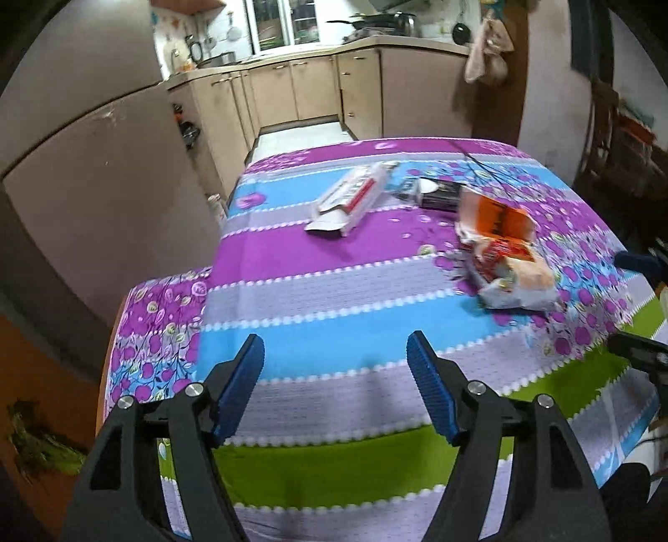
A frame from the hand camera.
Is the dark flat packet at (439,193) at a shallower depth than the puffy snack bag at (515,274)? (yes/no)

no

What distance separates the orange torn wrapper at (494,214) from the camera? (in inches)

9 in

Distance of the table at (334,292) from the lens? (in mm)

213 mm

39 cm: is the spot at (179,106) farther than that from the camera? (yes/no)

yes

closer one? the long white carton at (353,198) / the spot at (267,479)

the spot at (267,479)

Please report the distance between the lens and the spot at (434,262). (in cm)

22 cm

